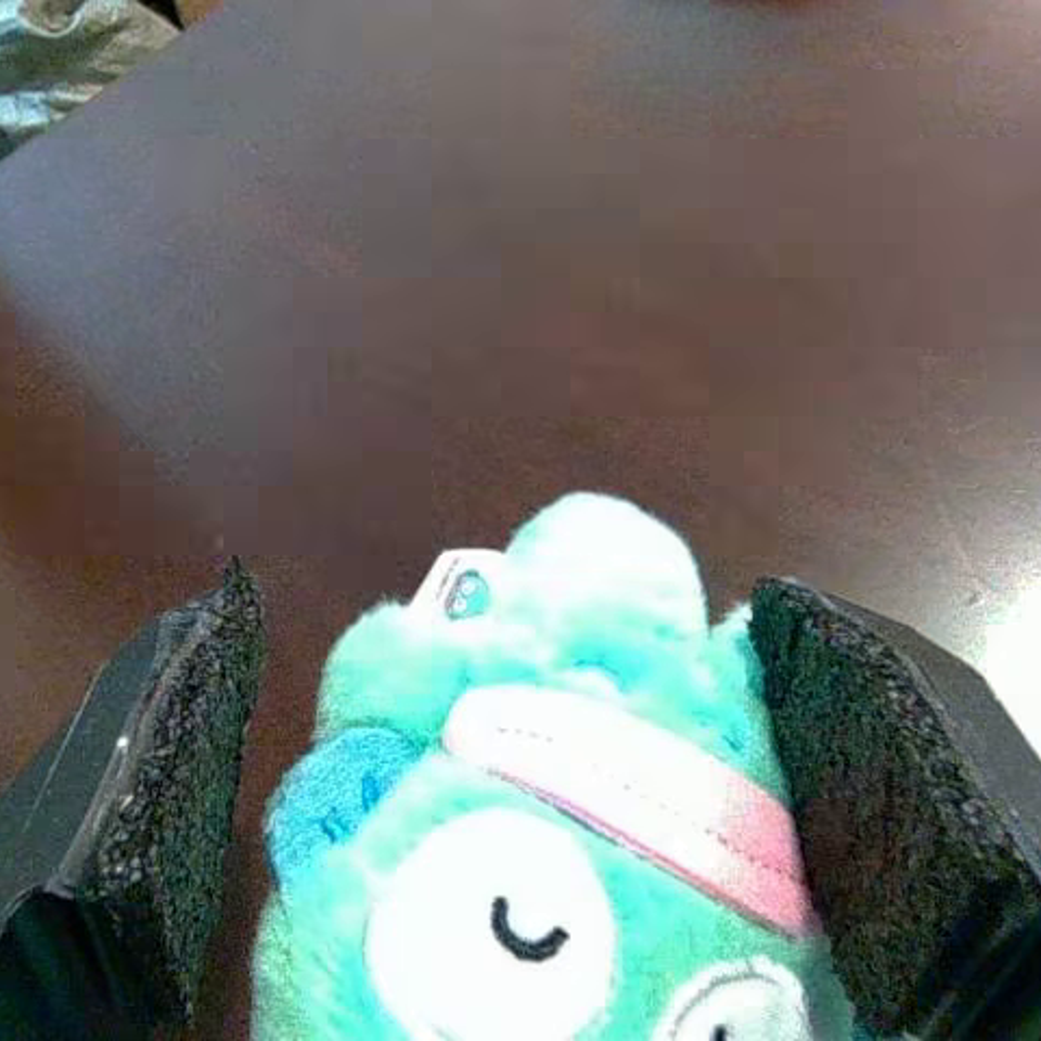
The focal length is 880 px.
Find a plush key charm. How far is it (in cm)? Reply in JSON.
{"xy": [543, 849], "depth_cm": 8.8}
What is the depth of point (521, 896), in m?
0.086
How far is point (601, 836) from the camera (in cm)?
8.9
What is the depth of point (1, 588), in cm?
18.3
